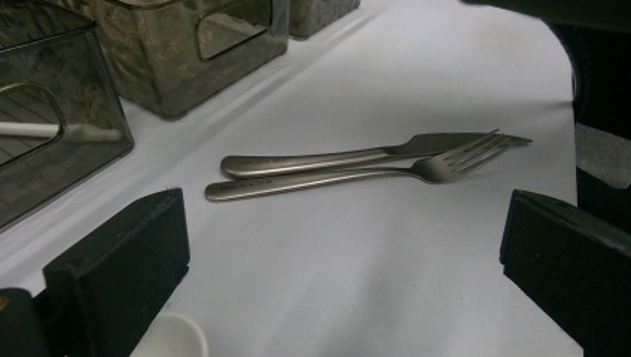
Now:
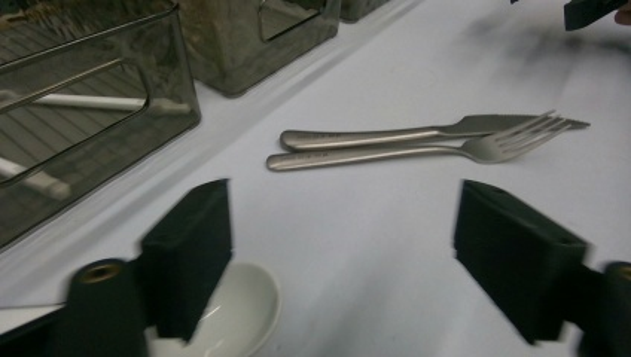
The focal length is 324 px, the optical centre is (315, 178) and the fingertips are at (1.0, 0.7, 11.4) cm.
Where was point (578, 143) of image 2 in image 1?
[523, 160]
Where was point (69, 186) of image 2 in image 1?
out of view
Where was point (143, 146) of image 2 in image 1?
[62, 178]
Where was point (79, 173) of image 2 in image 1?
out of view
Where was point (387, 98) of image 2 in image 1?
[337, 118]
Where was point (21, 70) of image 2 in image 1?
out of view
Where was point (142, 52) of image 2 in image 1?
[50, 75]
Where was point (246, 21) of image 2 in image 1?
[181, 40]
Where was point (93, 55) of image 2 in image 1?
out of view
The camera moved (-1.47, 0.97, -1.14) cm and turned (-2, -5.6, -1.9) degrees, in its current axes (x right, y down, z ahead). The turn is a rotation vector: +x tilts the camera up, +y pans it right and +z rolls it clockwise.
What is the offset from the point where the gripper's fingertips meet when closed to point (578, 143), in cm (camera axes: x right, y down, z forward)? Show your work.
In image 1: (523, 160)
Lens distortion: small
With the camera's turn undone = (523, 160) rotated by (2, 5.6, 1.9) degrees = (572, 155)
Disparity in y = 155 - 143 = 12 px
Pixels from centre = 155 - 178 = -23 px
Depth = (focal length · move down - pixels from centre · move ahead) / disparity = (324 · 0.97 - (-23) · (-1.14)) / 12 = (314.28 - 26.22) / 12 = 288.06 / 12 = 24.0 cm
Right of the camera ≈ 19.7 cm
Down from the camera ≈ -2.6 cm
Offset = (right, down, depth) - fingertips = (19.7, -2.6, 24.0) - (1.0, 0.7, 11.4) = (18.7, -3.3, 12.6) cm
Between the fingers? no
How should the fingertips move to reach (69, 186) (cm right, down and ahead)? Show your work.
In image 1: out of view, so can't triangulate
Depth by eye ≈ 16.8 cm
Right of the camera = (x - centre x) · depth / focal length = (69 - 315) · 16.8 / 324 = -12.8 cm
Down from the camera = (y - centre y) · depth / focal length = (186 - 178) · 16.8 / 324 = 0.4 cm
Offset = (right, down, depth) - fingertips = (-12.8, 0.4, 16.8) - (1.0, 0.7, 11.4) = (-13.8, -0.3, 5.4) cm
Between the fingers? no
